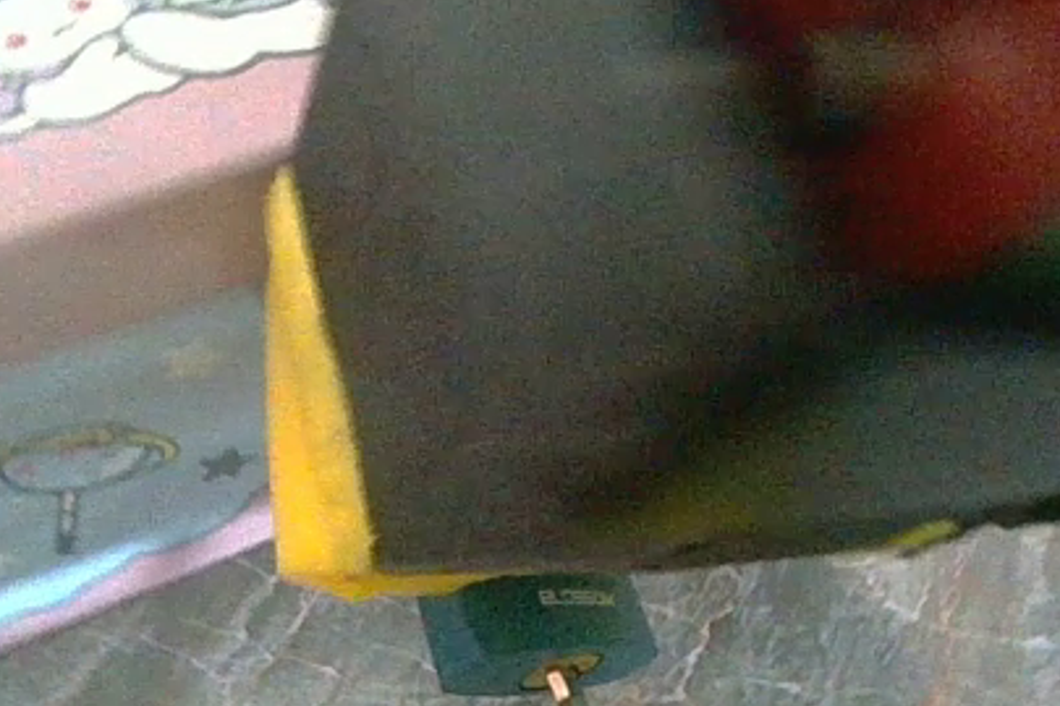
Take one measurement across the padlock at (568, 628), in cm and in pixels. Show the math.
Real size ≈ 2.1 cm
Opposite edges: (431, 649), (643, 618)
Size in pixels = √((643 − 431)² + (649 − 618)²) = 214 px
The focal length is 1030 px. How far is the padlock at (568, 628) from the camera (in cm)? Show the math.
Distance from the camera = focal length × real size / size in pixels = 1030 × 2.1 / 214 = 10.1 cm
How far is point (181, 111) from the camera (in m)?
0.091
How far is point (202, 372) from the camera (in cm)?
10.6
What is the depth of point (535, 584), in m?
0.095
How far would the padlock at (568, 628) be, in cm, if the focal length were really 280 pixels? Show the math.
Distance from the camera = focal length × real size / size in pixels = 280 × 2.1 / 214 = 2.7 cm
